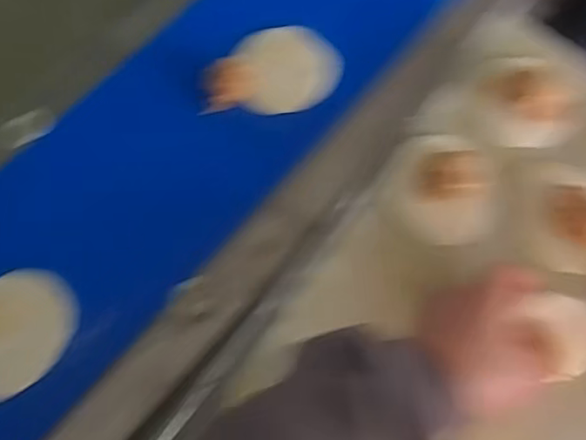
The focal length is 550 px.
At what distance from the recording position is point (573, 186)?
491 mm

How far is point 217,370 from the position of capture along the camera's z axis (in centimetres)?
44.4

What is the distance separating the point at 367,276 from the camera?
0.447 metres

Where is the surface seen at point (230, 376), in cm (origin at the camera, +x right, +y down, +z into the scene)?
(-5.1, 11.4, 43.7)

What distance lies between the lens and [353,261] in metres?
0.457

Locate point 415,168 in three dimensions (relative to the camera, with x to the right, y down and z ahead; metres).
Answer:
(0.100, -0.047, 0.473)

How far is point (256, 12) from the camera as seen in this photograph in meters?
0.657

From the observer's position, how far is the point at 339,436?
0.306 meters

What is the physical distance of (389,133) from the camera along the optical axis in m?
0.504

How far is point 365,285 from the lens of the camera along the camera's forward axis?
0.445 meters

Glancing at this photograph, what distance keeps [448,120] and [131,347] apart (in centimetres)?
34.1

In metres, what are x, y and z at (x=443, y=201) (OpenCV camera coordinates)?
(0.121, -0.020, 0.475)

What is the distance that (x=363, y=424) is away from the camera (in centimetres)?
31.1
